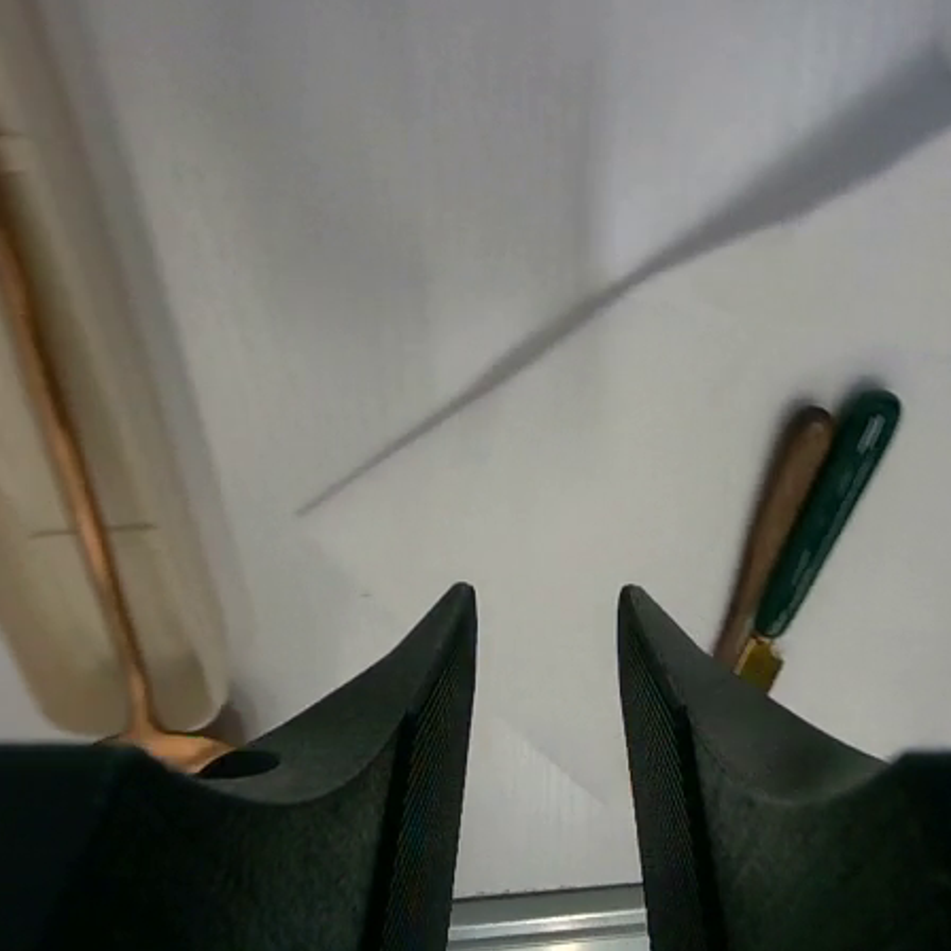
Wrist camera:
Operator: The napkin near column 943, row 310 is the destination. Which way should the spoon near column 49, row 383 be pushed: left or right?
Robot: right
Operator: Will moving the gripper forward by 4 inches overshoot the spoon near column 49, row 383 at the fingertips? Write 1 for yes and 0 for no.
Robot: 1
